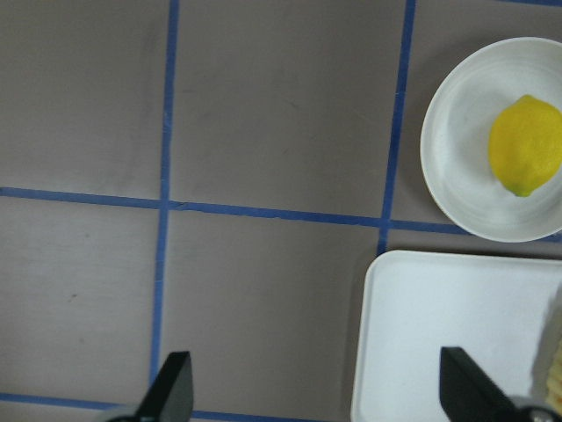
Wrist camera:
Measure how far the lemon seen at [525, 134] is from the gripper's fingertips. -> About 12.8 in.
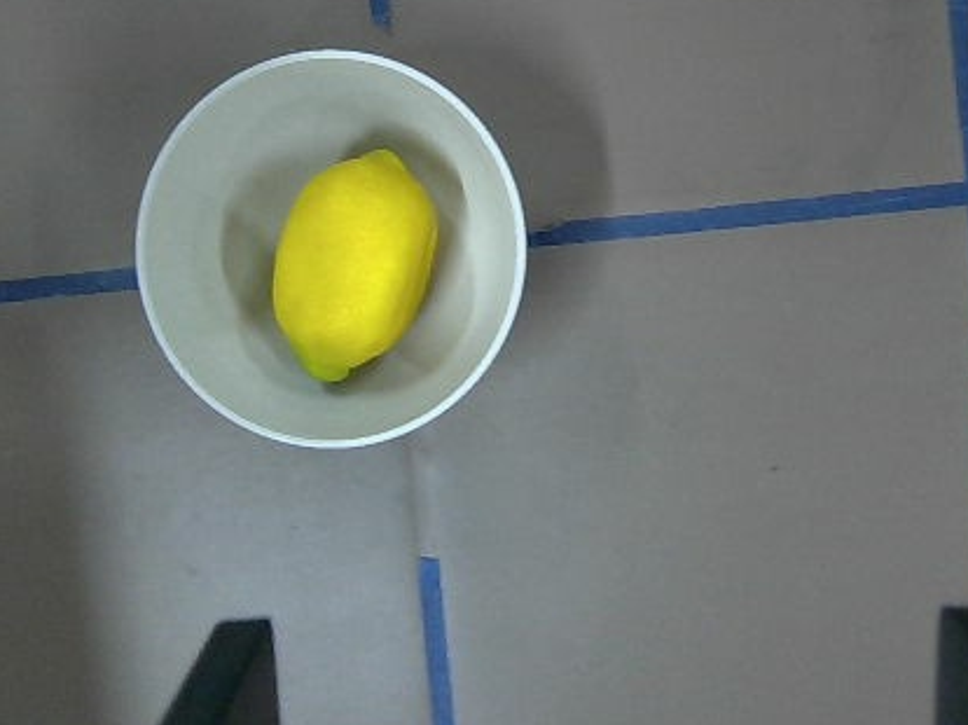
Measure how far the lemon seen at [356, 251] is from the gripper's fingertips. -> About 10.9 in.
